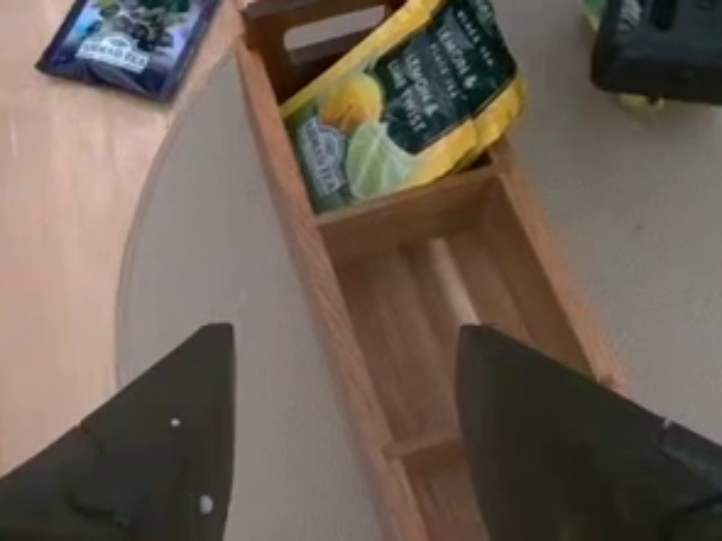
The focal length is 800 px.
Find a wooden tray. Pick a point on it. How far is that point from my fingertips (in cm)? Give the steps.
Where the fingertips would meet: at (356, 357), depth ≈ 10.9 cm
Wooden tray: at (436, 258), depth ≈ 29.9 cm
Forward = object depth - fingertip depth = 29.9 - 10.9 = 19.0 cm
Right of the fingertips ≈ 4.9 cm
Down from the fingertips ≈ -0.5 cm
Straight-line distance = √(forward² + right² + down²) = √(19.0² + 4.9² + (-0.5)²) = 19.6 cm
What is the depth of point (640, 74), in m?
0.239
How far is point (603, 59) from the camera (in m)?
0.242
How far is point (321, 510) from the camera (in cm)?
26.7
